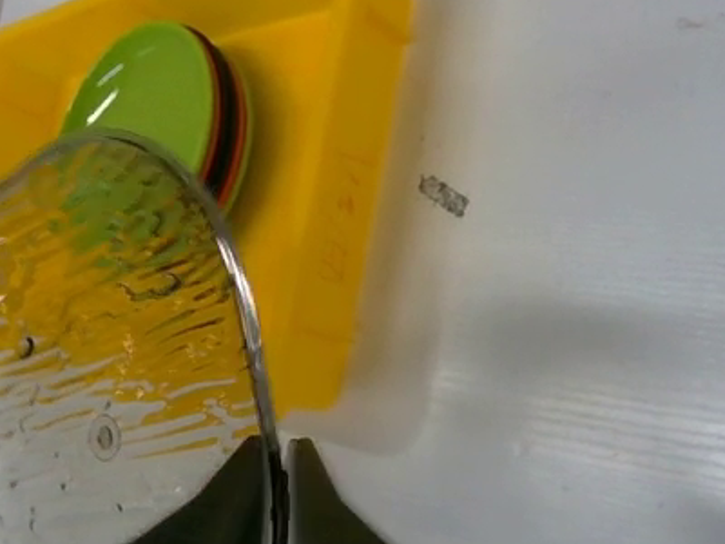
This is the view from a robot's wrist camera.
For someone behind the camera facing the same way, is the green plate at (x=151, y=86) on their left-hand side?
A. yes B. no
A. yes
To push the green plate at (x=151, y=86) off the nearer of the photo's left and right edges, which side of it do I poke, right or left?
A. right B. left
A. right
